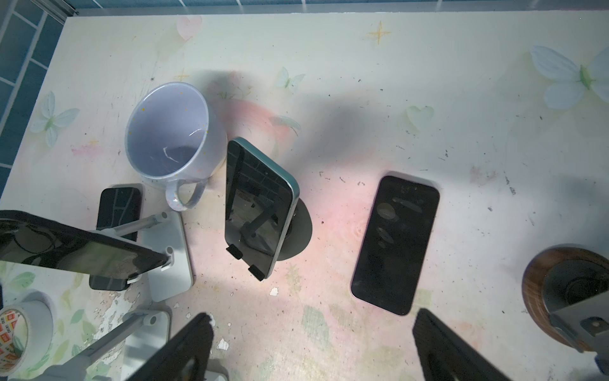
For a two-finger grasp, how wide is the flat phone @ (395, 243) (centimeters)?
roughly 7.1 cm

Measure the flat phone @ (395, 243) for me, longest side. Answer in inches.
roughly 5.7 in

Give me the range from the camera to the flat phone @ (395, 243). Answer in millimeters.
roughly 256 mm

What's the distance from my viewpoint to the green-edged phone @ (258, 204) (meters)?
roughly 0.188 m

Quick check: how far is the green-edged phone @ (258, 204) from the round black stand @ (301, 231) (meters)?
roughly 0.111 m

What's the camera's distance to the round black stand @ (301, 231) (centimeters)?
roughly 28.8 cm

